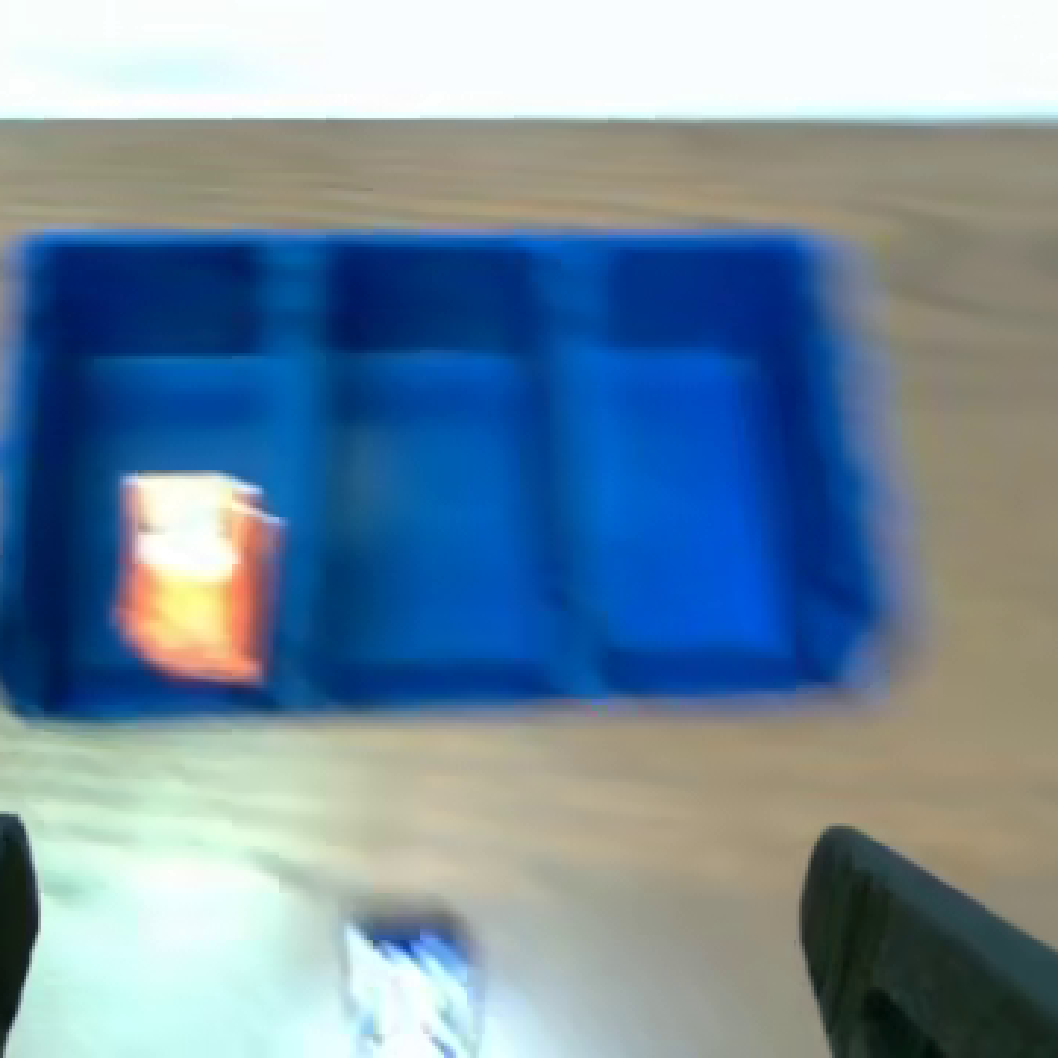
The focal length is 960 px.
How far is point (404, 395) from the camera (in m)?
0.418
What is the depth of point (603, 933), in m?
0.357
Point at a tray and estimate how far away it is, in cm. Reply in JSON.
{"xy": [421, 260], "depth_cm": 36.2}
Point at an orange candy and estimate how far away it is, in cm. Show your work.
Pixel: (195, 577)
Opposite edges: (196, 676), (202, 470)
Size in pixels = √((202 - 196)² + (676 - 470)²) = 206 px
Real size ≈ 7.6 cm
Distance from the camera = focal length · real size / size in pixels = 960 · 7.6 / 206 = 35.4 cm
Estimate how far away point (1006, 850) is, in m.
0.375
